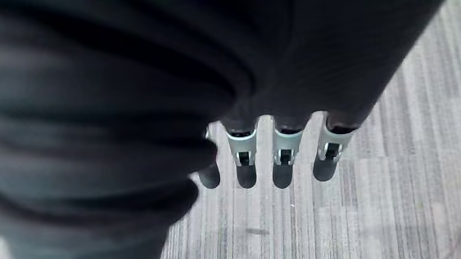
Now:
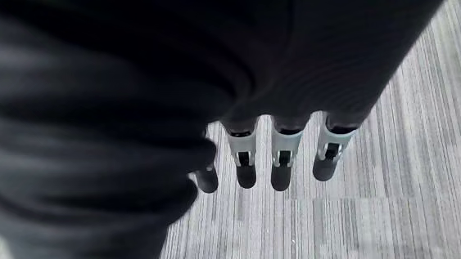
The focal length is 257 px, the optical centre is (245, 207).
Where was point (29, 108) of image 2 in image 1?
on the gripper
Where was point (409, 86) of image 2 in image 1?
hidden
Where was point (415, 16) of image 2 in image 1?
on the gripper
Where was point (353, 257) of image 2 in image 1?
[352, 217]
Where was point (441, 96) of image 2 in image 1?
[444, 47]
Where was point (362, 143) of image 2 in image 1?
hidden
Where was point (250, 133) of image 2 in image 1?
on the gripper
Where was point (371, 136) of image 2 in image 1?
hidden
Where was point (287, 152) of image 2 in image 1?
on the gripper
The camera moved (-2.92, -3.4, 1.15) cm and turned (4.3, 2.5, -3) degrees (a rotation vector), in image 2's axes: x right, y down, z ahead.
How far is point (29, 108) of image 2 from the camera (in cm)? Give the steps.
Match in image 1: it moves with the camera, so can't triangulate
Depth by eye ≈ 4.7 cm
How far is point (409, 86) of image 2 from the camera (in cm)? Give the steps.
Match in image 1: hidden, so can't triangulate
Depth by eye ≈ 70.3 cm
